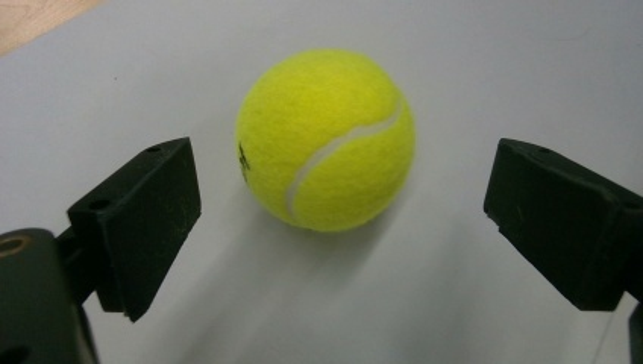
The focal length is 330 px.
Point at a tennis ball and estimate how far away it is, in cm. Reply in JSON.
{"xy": [326, 132], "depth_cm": 9.4}
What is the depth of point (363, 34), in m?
0.194
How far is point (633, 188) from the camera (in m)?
0.170
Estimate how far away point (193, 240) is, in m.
0.136
